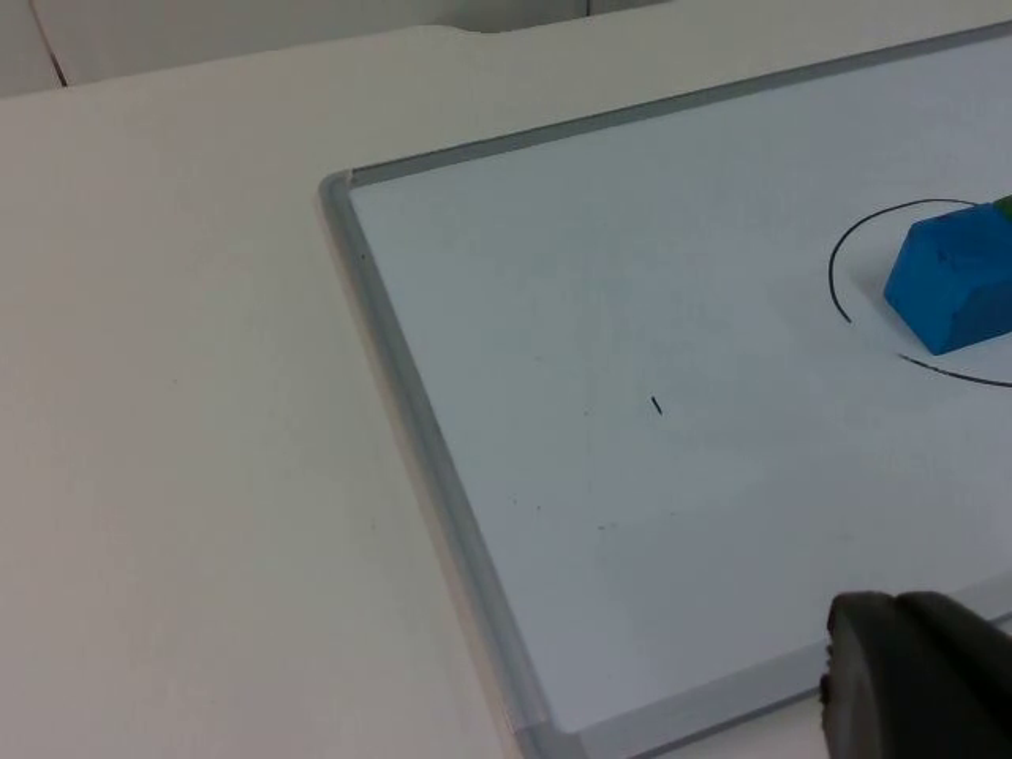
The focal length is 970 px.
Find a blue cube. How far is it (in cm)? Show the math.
Location: (951, 280)
Edge pixels: (938, 218), (973, 344)
Apparent span = √((973 - 938)² + (344 - 218)²) = 131 px
Physical span ≈ 6.7 cm
Depth = focal length × physical span / apparent span = 970 × 6.7 / 131 = 49.6 cm
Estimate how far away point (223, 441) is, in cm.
47.4
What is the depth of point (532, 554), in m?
0.430
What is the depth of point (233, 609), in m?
0.415
